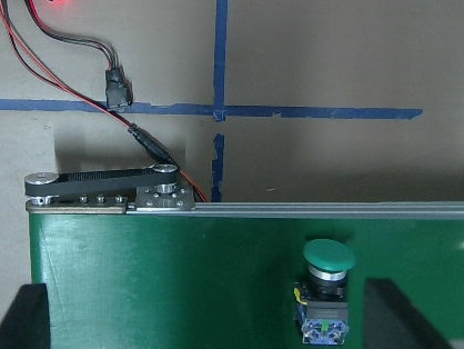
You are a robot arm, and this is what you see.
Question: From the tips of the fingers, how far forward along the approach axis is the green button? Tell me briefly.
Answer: The green button is 24.2 cm ahead.

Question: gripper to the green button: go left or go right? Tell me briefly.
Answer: Looks like right.

